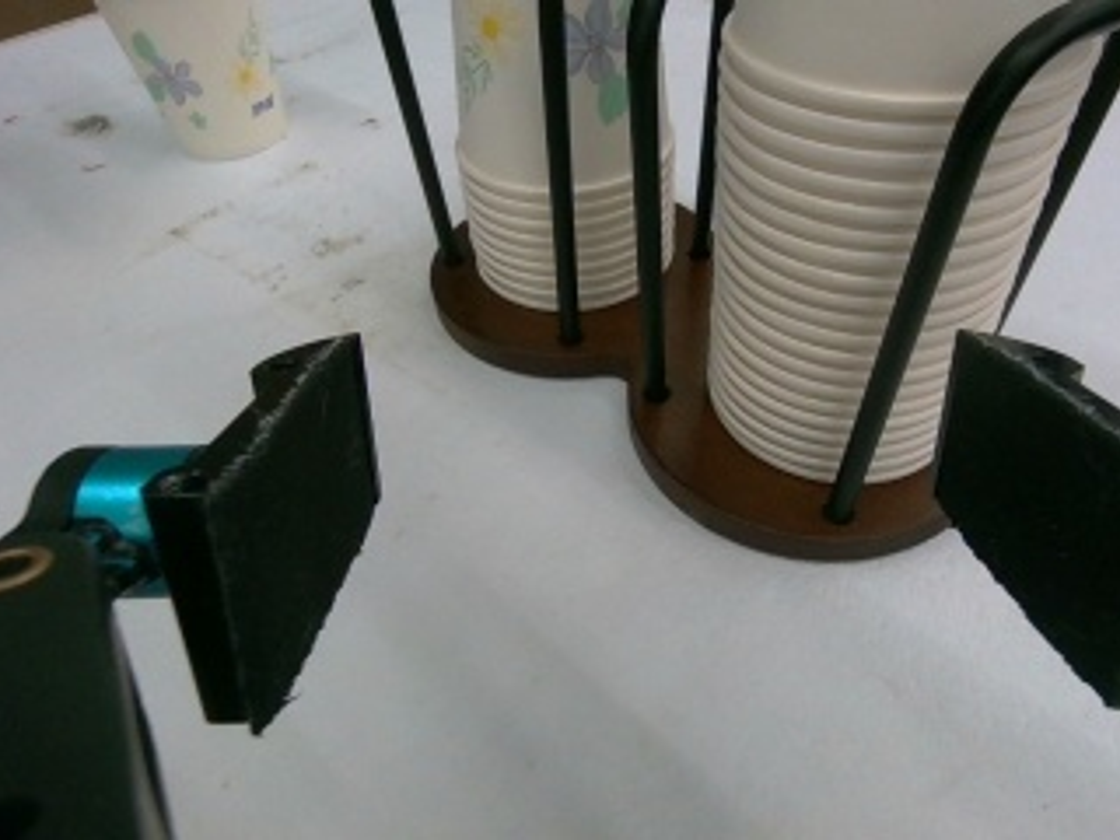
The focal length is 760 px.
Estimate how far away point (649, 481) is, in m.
0.221
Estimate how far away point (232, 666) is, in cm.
7.2
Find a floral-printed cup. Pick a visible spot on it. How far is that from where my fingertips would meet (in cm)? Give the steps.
Where the fingertips would meet: pixel (654, 463), depth ~ 11.2 cm
Floral-printed cup: pixel (194, 50), depth ~ 33.6 cm
Ahead = object depth - fingertip depth = 33.6 - 11.2 = 22.4 cm
Right of the fingertips ~ -18.7 cm
Down from the fingertips ~ -17.0 cm
Straight-line distance = sqrt(ahead**2 + right**2 + down**2) = sqrt(22.4**2 + (-18.7)**2 + (-17.0)**2) = 33.8 cm
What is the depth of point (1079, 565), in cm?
8.1
